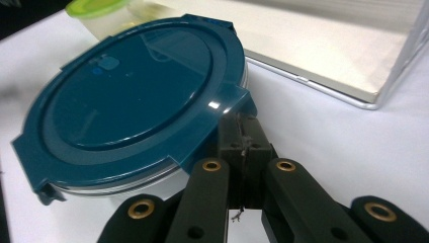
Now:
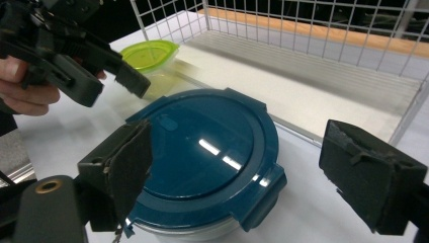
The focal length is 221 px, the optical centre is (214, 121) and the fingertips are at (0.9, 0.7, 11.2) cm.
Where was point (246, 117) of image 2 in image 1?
[205, 41]
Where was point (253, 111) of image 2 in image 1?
[215, 33]
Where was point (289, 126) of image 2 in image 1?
[270, 61]
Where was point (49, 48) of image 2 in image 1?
out of view
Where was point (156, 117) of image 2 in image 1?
[95, 59]
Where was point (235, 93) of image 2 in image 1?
[194, 18]
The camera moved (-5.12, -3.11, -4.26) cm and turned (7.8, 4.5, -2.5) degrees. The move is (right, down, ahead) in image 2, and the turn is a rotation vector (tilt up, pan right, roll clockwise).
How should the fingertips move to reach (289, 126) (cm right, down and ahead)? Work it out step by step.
In image 1: (270, 61)
Lens distortion: small
Corrected for the turn = (270, 61) rotated by (-7.8, -4.5, 2.5) degrees = (252, 95)
Parallax in x = 252 - 289 = -37 px
Pixels from centre = 252 - 214 = 38 px
Depth = (focal length * move right - pixels from centre * move ahead) / parallax = (221 * (-5.12) - 38 * (-4.26)) / (-37) = (-1131.52 - (-161.88)) / (-37) = -969.64 / (-37) = 26.2 cm
Right of the camera = (x - centre x) * depth / focal length = (289 - 214) * 26.2 / 221 = 8.9 cm
Down from the camera = (y - centre y) * depth / focal length = (126 - 121) * 26.2 / 221 = 0.6 cm
Offset = (right, down, depth) - fingertips = (8.9, 0.6, 26.2) - (0.9, 0.7, 11.2) = (8.0, -0.1, 15.0) cm
Between the fingers? no
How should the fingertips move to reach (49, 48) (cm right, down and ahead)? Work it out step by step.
In image 1: out of view, so can't triangulate
Depth: about 18.2 cm
Right of the camera: about -13.8 cm
Down from the camera: about -6.1 cm
Offset = (right, down, depth) - fingertips = (-13.8, -6.1, 18.2) - (0.9, 0.7, 11.2) = (-14.7, -6.8, 7.0) cm
Between the fingers? no
